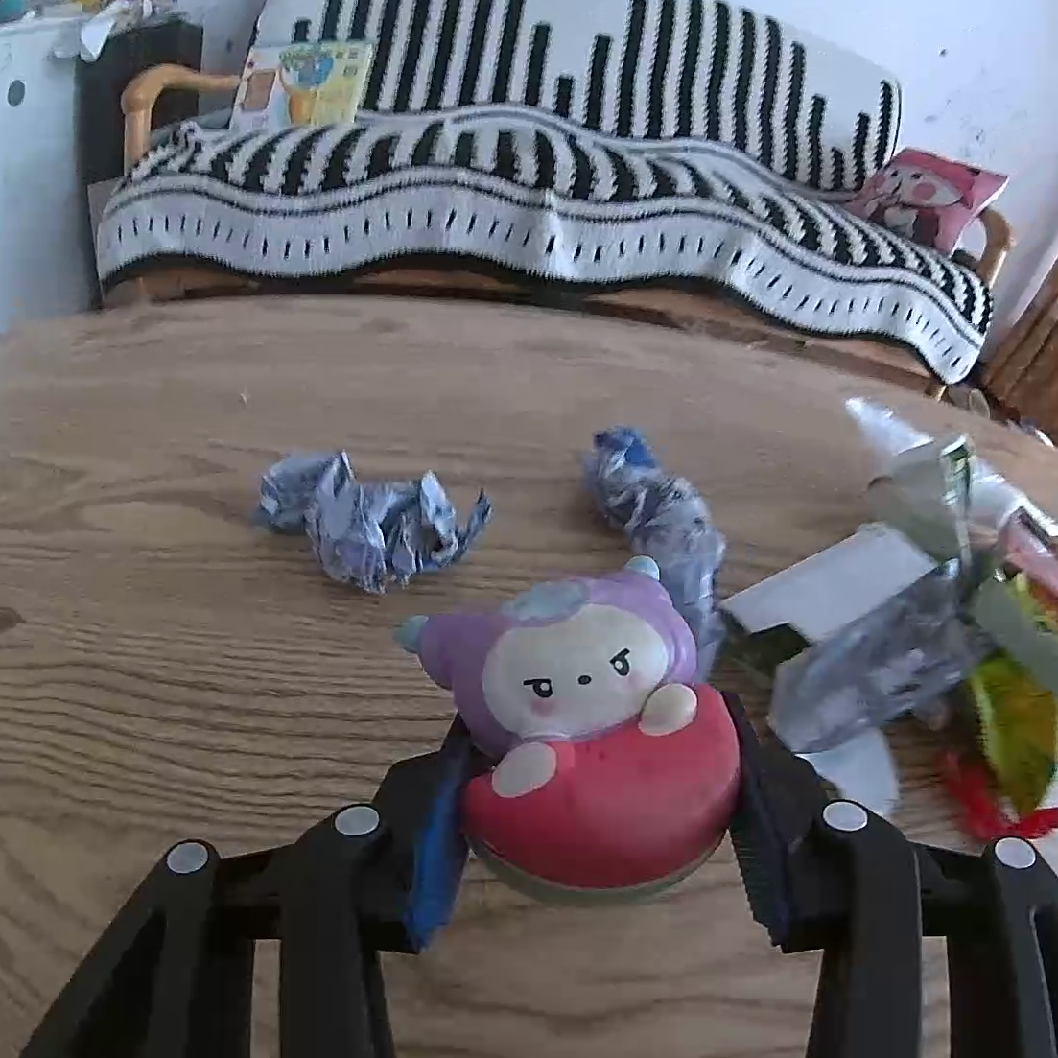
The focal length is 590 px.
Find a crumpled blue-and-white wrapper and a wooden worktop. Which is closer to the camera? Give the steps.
Crumpled blue-and-white wrapper: at (377, 525), depth ≈ 18.8 cm
Wooden worktop: at (113, 688), depth ≈ 15.0 cm
Depths: 15.0 < 18.8
Closer: wooden worktop
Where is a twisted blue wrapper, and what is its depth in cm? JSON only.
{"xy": [660, 515], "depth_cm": 22.1}
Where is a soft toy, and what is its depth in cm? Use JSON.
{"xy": [588, 736], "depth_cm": 10.2}
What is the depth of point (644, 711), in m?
0.106
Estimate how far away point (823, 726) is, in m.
0.181
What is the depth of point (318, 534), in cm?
19.0
